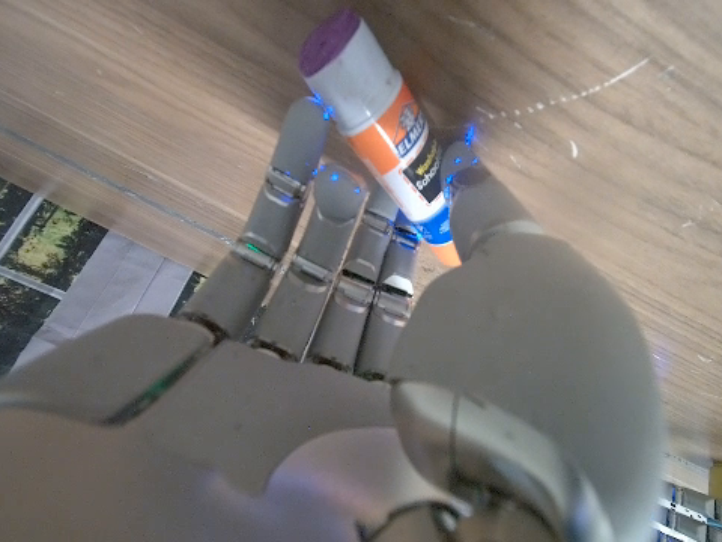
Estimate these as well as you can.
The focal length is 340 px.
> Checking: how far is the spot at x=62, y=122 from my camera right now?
0.286 metres.
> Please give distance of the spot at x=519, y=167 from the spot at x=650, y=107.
0.043 metres.
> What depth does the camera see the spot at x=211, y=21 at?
0.139 metres.
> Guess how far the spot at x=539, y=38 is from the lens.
0.091 metres.
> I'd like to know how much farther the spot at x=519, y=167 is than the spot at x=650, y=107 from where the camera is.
0.037 metres.
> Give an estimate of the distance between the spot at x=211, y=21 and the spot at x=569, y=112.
0.135 metres.
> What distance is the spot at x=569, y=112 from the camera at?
0.103 metres.
